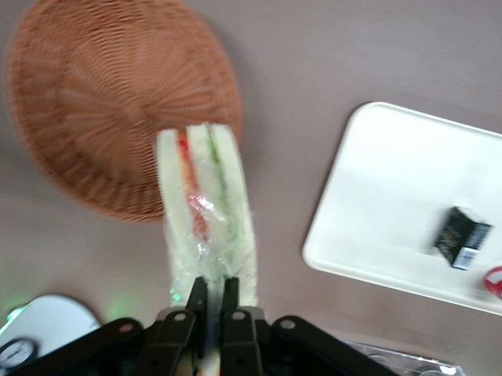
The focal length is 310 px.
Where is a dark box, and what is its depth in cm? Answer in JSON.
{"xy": [459, 240], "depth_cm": 41.5}
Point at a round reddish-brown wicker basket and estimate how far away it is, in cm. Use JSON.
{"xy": [107, 74], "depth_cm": 39.8}
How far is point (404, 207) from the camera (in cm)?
44.7
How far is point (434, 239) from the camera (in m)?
0.463
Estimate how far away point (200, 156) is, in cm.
20.7
